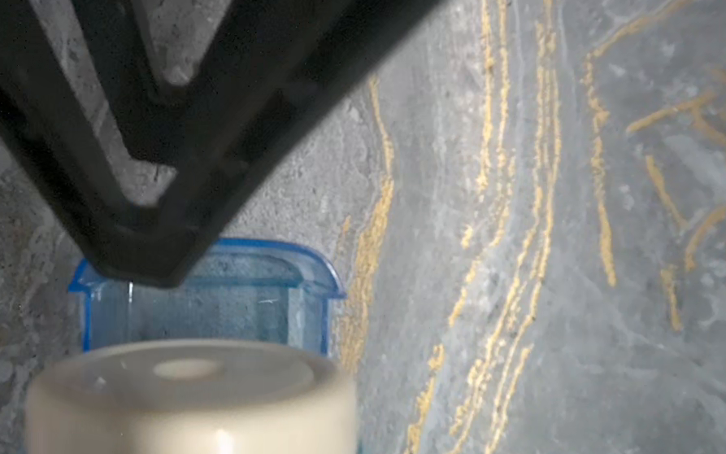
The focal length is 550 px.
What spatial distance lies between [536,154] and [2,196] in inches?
5.32

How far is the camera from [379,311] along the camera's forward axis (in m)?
0.143

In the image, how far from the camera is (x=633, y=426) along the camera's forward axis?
155 mm

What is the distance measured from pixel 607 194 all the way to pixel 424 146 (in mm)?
44

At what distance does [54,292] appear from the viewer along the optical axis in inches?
4.98

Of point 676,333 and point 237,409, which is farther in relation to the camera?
point 676,333

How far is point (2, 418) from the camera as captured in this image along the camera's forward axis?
12.3cm

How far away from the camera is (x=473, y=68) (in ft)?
0.487

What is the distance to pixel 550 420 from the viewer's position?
15.2 cm

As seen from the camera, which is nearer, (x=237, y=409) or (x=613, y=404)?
(x=237, y=409)

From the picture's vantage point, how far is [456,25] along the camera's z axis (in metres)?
0.148

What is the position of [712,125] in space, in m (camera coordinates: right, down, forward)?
(0.077, -0.022, 0.159)

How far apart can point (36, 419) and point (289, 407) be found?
0.103ft

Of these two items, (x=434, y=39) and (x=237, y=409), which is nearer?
(x=237, y=409)

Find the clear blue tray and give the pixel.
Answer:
(209, 308)

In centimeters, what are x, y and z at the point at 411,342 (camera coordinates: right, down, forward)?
(1.0, 2.7, 14.5)

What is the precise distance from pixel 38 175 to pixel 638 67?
0.459 ft

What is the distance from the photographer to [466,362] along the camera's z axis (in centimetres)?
14.8
